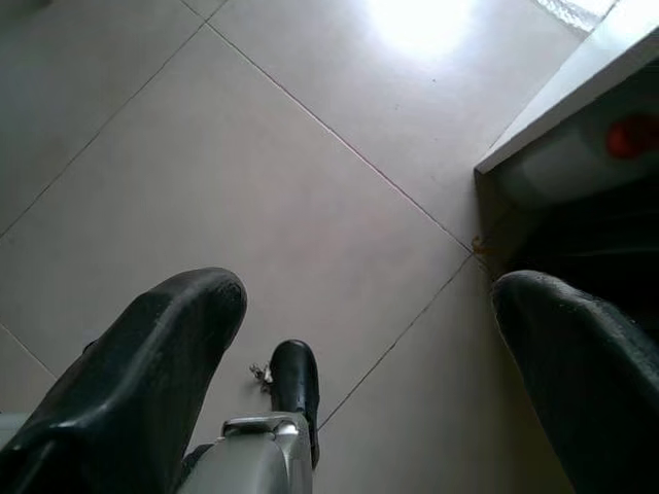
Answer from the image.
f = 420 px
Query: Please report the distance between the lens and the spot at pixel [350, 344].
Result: about 66.4 centimetres
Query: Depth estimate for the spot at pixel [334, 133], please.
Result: about 68.9 centimetres
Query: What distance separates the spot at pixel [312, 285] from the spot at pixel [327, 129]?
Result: about 25.7 centimetres
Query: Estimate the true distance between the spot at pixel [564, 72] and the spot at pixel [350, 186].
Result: about 37.8 centimetres
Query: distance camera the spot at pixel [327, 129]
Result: about 68.8 centimetres
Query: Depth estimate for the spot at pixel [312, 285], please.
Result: about 66.8 centimetres
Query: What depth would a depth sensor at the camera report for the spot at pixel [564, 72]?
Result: about 65.0 centimetres
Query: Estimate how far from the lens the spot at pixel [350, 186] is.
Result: about 68.3 centimetres
